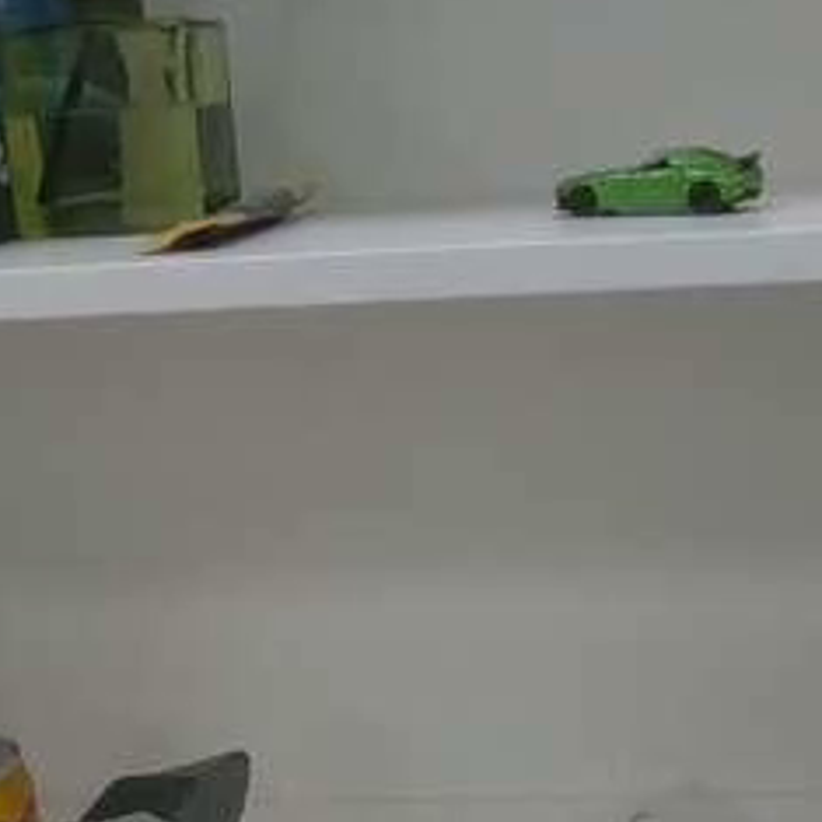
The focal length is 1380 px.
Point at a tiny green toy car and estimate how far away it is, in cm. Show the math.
Pixel: (694, 180)
Opposite edges: (556, 189), (759, 176)
Size in pixels = √((759 − 556)² + (189 − 176)²) = 203 px
Physical size ≈ 7.9 cm
Distance from the camera = focal length × physical size ÷ size in pixels = 1380 × 7.9 ÷ 203 = 53.7 cm
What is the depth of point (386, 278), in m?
0.481
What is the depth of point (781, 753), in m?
0.775
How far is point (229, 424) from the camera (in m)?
0.749
